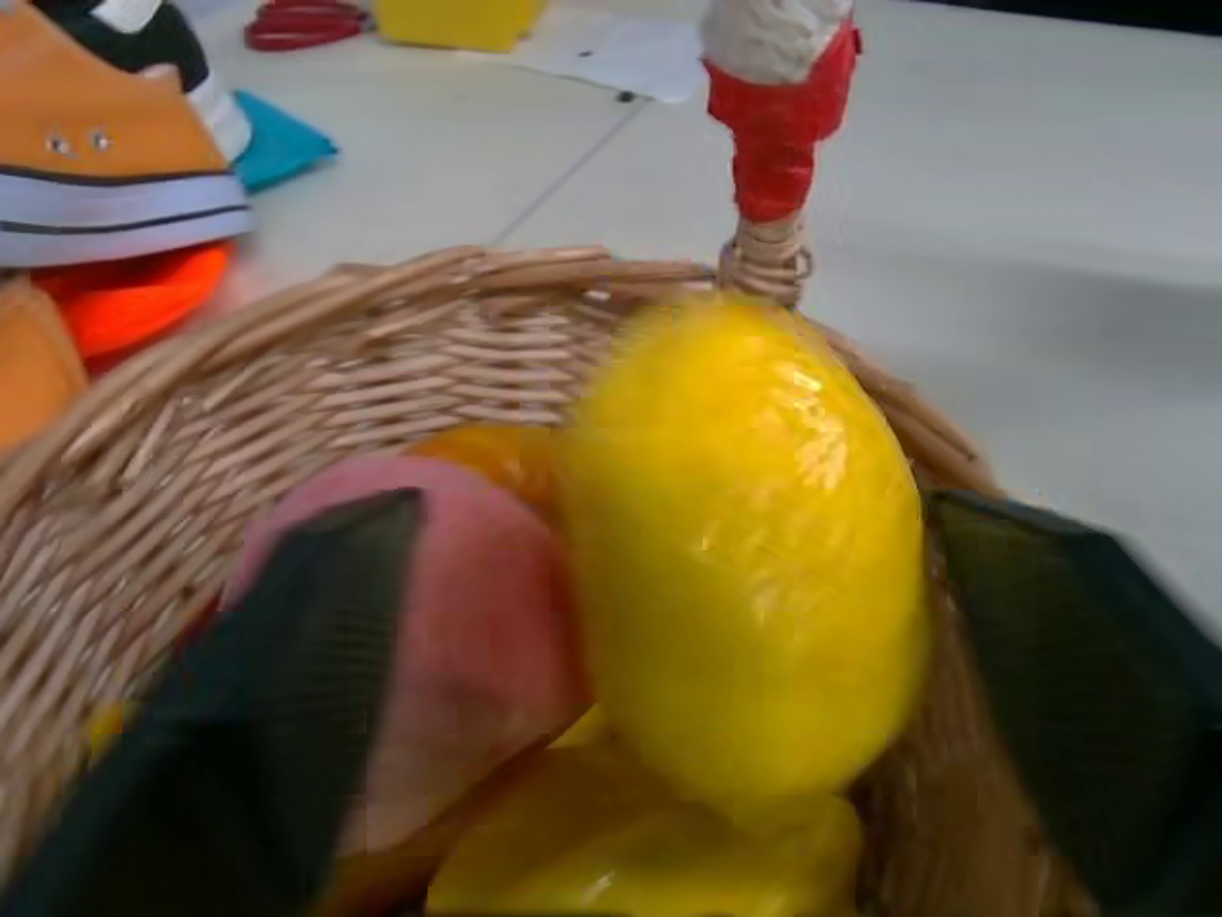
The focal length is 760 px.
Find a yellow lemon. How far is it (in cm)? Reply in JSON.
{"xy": [745, 501], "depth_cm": 8.5}
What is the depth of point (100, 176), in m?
0.263
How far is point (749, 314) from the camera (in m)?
0.103
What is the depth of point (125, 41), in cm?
35.1
